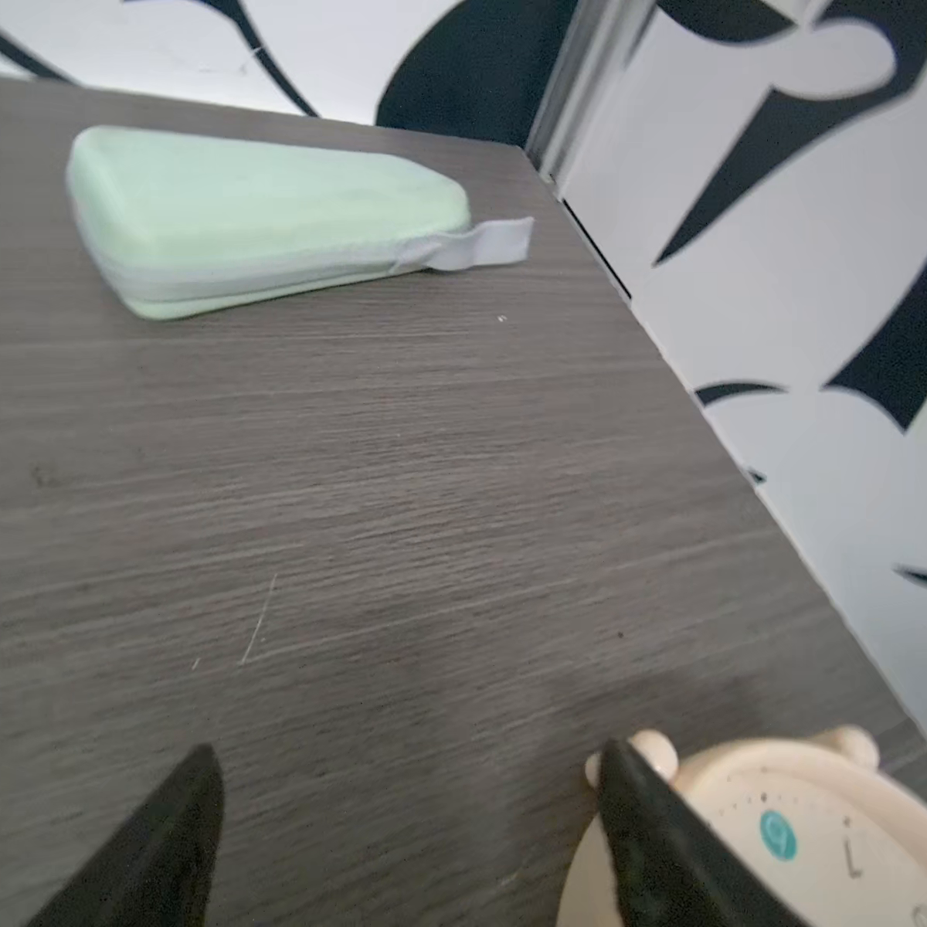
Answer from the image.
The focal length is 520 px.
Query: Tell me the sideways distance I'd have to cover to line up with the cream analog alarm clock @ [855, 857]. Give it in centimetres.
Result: 11.1 centimeters right
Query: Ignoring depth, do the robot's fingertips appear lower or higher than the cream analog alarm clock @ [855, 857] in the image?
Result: higher
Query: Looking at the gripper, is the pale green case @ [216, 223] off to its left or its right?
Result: left
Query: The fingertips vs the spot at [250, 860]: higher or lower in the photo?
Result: higher
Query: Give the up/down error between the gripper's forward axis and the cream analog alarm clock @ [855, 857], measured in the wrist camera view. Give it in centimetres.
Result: 5.4 centimeters down
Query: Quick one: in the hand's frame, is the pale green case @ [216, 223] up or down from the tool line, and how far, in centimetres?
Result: 7.5 centimeters up
